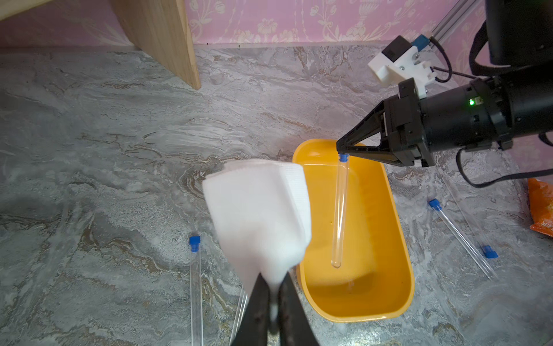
For this photo, is the spot at pixel 338,306 or the test tube @ 340,215 closer to the camera? -> spot at pixel 338,306
camera to the spot at pixel 439,125 distance pls
In cm, please. Number only. -> 18.6
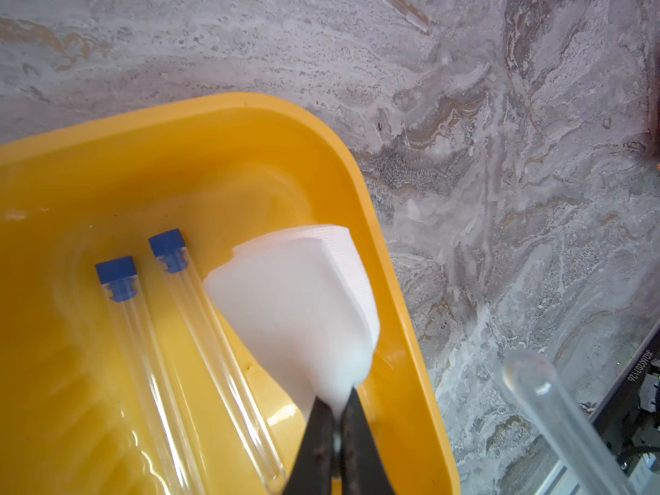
For this photo, is the yellow tray @ 372,240 or the spot at pixel 235,85 closer to the camera? -> yellow tray @ 372,240
camera to the spot at pixel 445,413 distance pls
In cm, please. Number only. -> 22.5
